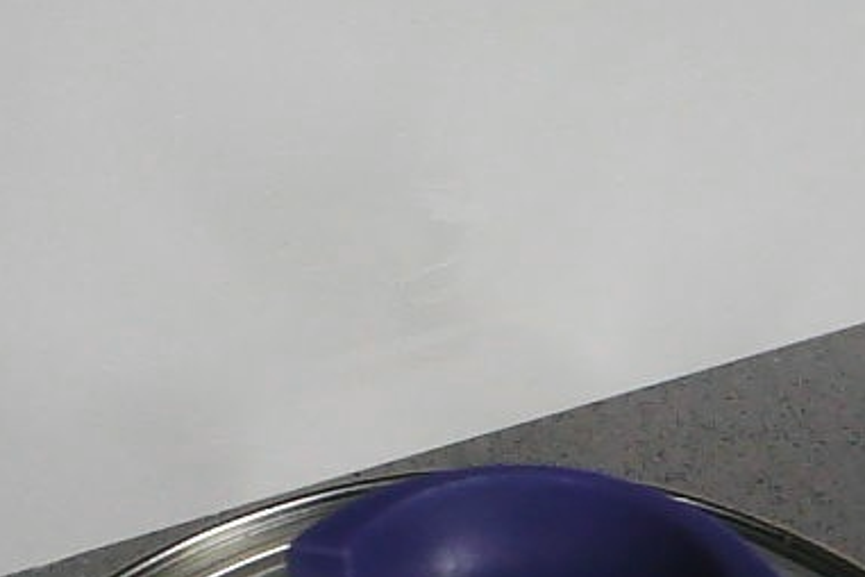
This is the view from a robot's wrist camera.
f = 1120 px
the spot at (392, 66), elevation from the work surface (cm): 15
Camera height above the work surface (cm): 29
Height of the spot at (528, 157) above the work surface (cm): 11
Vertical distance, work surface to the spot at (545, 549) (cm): 19
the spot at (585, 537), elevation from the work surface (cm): 19
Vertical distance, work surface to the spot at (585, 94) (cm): 13
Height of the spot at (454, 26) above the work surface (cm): 16
